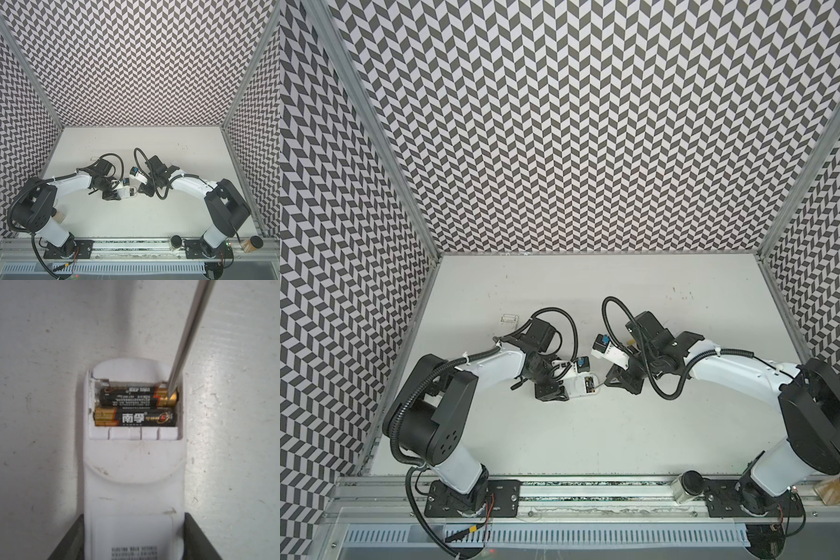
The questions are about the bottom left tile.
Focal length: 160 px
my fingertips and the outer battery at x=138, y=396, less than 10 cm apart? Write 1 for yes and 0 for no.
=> 1
